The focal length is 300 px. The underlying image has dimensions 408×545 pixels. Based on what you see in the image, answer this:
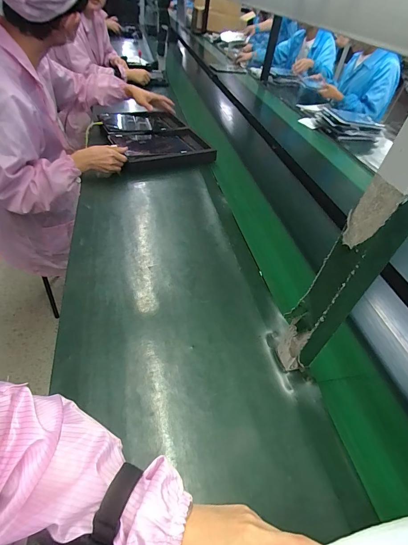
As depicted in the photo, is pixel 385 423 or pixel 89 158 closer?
pixel 385 423

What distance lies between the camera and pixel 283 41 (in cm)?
230.9

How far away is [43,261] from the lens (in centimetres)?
105.8

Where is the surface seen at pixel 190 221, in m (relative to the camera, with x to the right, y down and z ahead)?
(-0.034, -0.127, 0.748)

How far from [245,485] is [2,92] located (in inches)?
35.79

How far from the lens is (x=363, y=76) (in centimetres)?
169.7

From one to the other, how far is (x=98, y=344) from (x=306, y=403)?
33.3 cm

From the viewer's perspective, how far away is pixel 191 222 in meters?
0.745

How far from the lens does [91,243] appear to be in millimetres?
657

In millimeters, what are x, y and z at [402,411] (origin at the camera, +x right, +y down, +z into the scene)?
(312, 218, 467)

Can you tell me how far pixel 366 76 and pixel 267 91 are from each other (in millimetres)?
657

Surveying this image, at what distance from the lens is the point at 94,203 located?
2.539 ft

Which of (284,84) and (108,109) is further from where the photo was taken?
(284,84)

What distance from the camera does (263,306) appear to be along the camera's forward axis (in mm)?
558

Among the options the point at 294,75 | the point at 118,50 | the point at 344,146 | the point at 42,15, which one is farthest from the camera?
the point at 118,50

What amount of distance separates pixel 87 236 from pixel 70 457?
1.517 ft

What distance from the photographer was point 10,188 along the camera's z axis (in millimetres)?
745

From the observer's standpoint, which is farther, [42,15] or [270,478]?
[42,15]

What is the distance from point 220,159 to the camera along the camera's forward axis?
1009 millimetres

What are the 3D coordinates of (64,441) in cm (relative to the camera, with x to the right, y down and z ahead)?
(-15.5, 18.8, 33.1)

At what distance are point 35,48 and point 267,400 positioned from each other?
100.6 centimetres

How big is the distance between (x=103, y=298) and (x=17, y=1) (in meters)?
0.684

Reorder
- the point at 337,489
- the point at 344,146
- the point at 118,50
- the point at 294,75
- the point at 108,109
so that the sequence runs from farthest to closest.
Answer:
the point at 118,50, the point at 294,75, the point at 344,146, the point at 108,109, the point at 337,489
